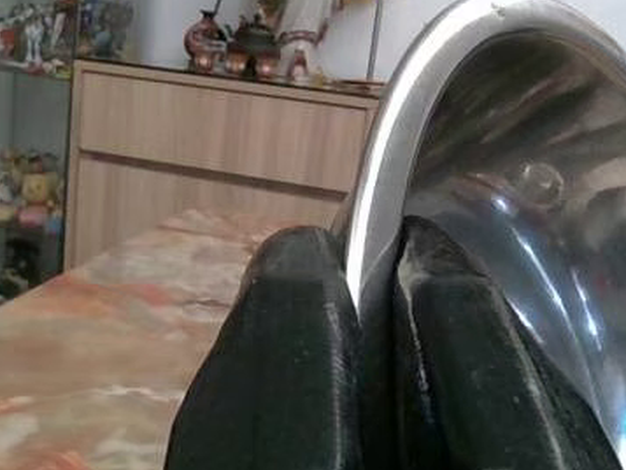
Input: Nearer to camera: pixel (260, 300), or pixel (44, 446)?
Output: pixel (260, 300)
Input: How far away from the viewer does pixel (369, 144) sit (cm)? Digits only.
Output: 9.3
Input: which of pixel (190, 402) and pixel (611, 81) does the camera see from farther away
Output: pixel (611, 81)
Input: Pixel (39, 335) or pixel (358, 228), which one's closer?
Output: pixel (358, 228)
